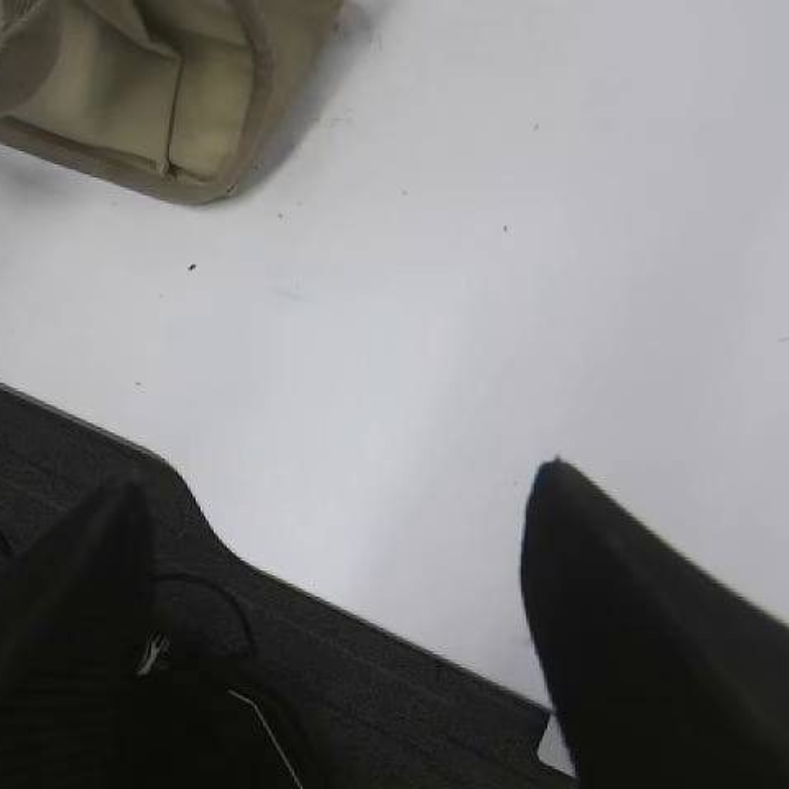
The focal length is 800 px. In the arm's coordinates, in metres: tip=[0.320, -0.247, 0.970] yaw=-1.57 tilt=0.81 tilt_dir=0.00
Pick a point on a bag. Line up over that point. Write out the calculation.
Bag: pixel (155, 97)
Spot straight below the gripper: (327, 674)
Gap right in the image ≈ -0.070 m
Gap up in the image ≈ 0.204 m
Image right, in the arm's axes = (cos(yaw), sin(yaw)) = (cos(-1.57), sin(-1.57)) = (0.001, -1.000)
Image up, in the arm's axes = (-sin(yaw), cos(yaw)) = (1.000, 0.001)
Move = gap right × image right + gap up × image up = -0.070 × (0.001, -1.000) + 0.204 × (1.000, 0.001) = (0.204, 0.070) m
Goal = tip + move = (0.320, -0.247) + (0.204, 0.070) = (0.524, -0.177) m
Length of the move = √(0.204² + 0.070²) = 0.216 m
Lined up to begin with (within 0.02 m)? 0.216 ≥ 0.02, so no
